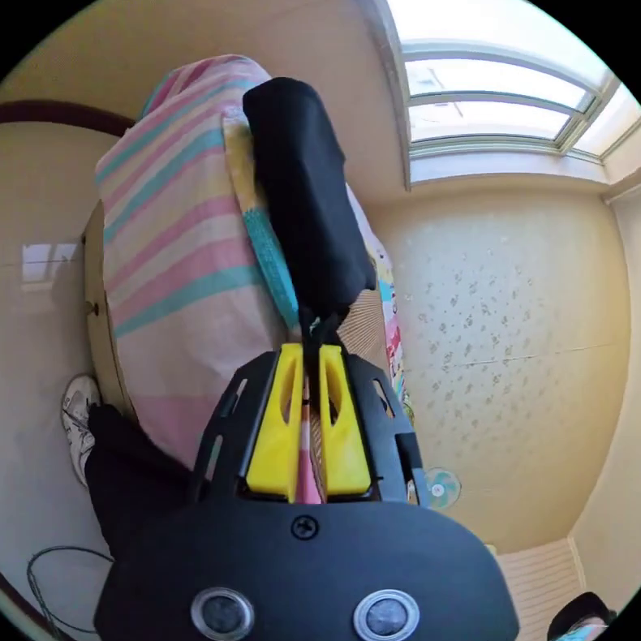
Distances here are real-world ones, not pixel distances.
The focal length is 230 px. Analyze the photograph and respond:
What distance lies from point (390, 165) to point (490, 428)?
6.922ft

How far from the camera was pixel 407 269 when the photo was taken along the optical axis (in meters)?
1.70

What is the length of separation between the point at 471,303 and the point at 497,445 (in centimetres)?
127.9

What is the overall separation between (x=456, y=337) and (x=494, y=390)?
0.56 m

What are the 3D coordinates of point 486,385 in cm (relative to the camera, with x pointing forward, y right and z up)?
(150.8, 133.9, -48.3)

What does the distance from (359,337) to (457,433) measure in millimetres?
1718

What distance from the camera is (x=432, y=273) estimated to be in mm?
1632

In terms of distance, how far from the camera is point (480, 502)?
148.4 centimetres

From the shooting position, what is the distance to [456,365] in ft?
5.24

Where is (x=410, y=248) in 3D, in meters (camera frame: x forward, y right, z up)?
(1.679, 0.694, 0.568)

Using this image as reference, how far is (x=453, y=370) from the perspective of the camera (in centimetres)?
160.7

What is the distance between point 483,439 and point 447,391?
23.36 inches

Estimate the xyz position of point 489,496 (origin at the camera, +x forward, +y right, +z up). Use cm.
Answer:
(145.3, 171.4, -165.9)

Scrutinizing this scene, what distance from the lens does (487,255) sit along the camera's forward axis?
1458 millimetres

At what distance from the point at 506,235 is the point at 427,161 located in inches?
32.29

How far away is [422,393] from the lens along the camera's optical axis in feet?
5.57

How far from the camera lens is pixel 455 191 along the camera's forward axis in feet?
4.72

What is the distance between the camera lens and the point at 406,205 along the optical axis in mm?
1656
